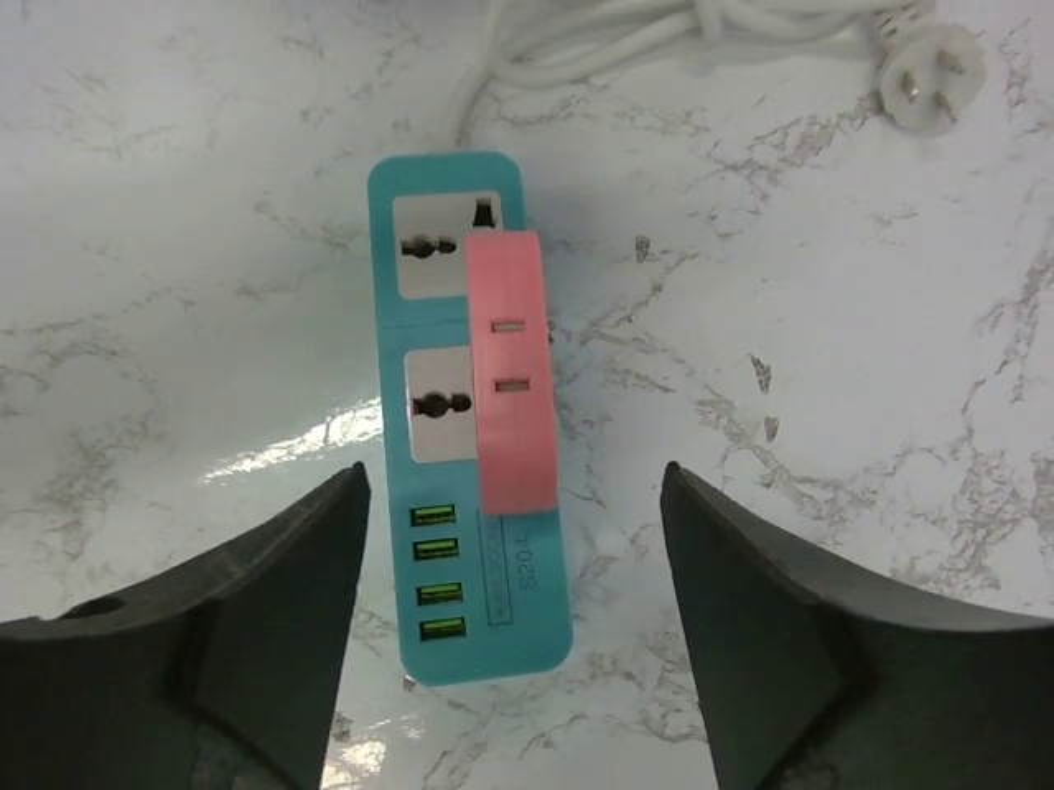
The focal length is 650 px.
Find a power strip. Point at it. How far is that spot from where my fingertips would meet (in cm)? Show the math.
Where the fingertips would meet: pixel (515, 486), depth ≈ 14.9 cm
Power strip: pixel (481, 580), depth ≈ 18.1 cm
Forward = object depth − fingertip depth = 18.1 − 14.9 = 3.2 cm
Right of the fingertips ≈ -1.0 cm
Down from the fingertips ≈ 3.1 cm
Total distance = √(forward² + right² + down²) = √(3.2² + (-1.0)² + 3.1²) = 4.6 cm
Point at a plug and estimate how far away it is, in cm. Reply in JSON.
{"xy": [931, 78], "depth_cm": 23.7}
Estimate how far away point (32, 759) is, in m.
0.054
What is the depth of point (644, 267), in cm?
23.5
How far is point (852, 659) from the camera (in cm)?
6.5
